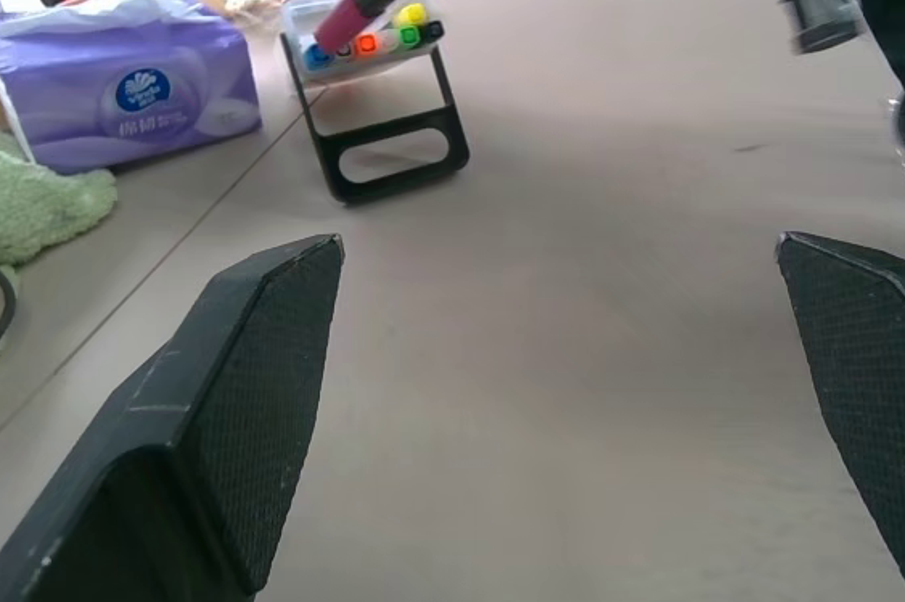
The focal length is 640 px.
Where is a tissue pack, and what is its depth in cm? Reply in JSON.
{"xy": [140, 77], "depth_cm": 31.6}
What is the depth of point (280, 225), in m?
0.31
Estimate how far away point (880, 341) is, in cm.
7.4
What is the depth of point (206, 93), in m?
0.34
